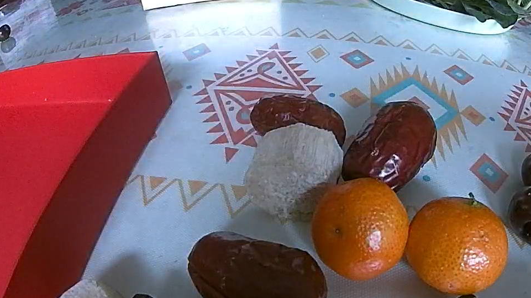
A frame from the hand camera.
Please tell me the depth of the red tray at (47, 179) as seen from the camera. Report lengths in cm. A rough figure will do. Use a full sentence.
The distance from the camera to the red tray at (47, 179) is 15 centimetres.
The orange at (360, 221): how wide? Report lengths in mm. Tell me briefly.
The width of the orange at (360, 221) is 31 millimetres.
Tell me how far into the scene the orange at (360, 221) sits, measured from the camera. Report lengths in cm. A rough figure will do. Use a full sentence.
The orange at (360, 221) has a depth from the camera of 10 centimetres.
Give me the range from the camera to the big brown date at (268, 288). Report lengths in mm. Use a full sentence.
From where the picture was taken, the big brown date at (268, 288) is about 92 millimetres away.
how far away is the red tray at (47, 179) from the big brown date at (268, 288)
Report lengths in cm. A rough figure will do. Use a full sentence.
The real-world distance between the big brown date at (268, 288) and the red tray at (47, 179) is approximately 14 centimetres.
